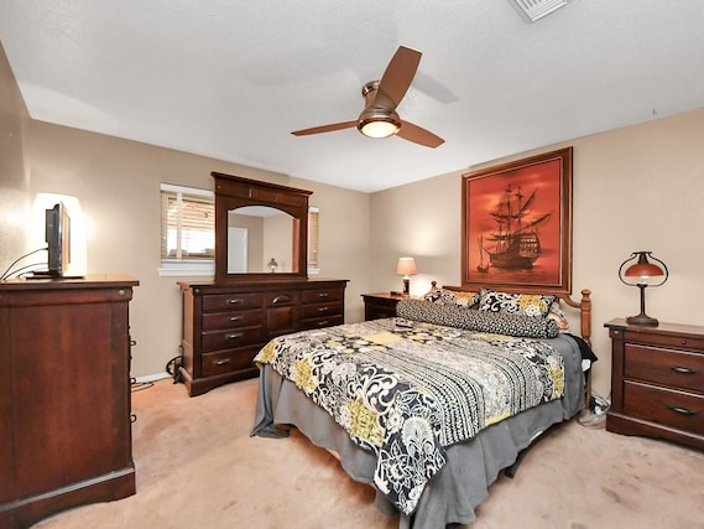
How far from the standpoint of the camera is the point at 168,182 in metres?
3.62

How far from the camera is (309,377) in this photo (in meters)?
2.04

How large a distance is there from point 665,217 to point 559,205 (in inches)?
31.6

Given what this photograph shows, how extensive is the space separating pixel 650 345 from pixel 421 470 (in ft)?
7.09

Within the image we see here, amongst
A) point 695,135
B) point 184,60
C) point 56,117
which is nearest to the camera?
point 184,60

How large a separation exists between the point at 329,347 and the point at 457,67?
2000 mm

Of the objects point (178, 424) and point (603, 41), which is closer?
point (603, 41)

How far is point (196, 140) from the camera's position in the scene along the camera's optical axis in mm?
3355

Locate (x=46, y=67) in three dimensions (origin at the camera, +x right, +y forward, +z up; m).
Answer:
(-1.99, 2.18, 1.29)

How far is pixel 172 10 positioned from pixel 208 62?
410 mm

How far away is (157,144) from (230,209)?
0.97 metres

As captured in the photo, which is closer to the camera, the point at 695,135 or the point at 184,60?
the point at 184,60

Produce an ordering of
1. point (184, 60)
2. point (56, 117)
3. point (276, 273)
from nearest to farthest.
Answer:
point (184, 60), point (56, 117), point (276, 273)

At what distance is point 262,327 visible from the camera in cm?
365

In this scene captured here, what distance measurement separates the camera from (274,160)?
3926mm

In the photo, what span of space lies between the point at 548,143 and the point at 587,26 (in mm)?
1745

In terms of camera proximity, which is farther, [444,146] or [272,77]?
[444,146]

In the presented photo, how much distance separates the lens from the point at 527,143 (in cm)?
316

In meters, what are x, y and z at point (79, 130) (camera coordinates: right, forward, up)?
(-2.58, 3.15, 1.27)

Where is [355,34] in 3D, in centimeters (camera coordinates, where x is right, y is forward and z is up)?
(3, 173, 125)

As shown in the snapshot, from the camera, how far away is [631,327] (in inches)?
91.4

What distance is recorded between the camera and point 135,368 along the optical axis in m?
3.44

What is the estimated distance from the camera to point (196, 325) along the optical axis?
3245mm
